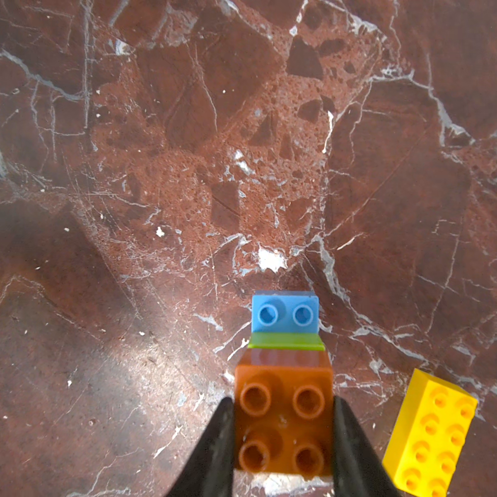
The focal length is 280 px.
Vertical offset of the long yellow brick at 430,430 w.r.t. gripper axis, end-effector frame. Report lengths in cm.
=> down: 7.7
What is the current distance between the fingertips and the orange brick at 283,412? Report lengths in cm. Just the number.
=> 0.9
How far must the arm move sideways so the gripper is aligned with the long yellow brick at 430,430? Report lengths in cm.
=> right: 8.8
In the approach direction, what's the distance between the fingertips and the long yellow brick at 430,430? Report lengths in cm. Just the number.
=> 4.3
